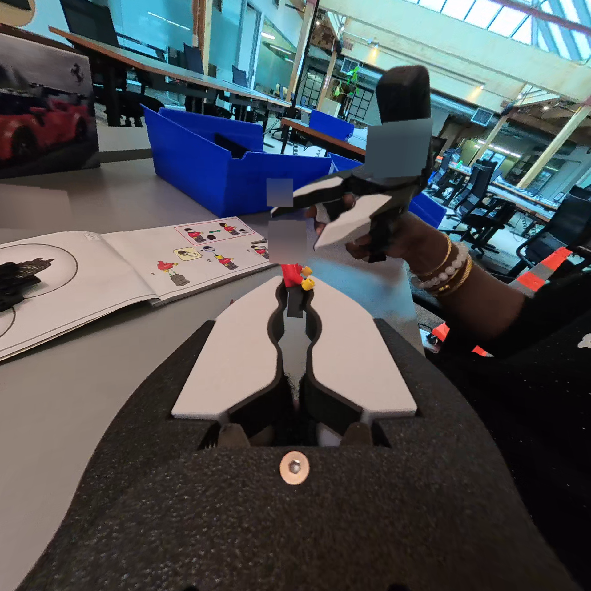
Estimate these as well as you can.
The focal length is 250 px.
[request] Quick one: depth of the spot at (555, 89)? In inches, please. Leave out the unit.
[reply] 185.2
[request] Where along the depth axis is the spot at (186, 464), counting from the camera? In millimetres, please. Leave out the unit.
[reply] 51
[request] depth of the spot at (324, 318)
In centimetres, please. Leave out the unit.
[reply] 9.6
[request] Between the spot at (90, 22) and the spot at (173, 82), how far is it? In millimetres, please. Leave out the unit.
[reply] 781
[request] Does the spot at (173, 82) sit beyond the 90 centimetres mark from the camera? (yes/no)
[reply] Yes.
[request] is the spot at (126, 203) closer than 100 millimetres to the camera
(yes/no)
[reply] No.
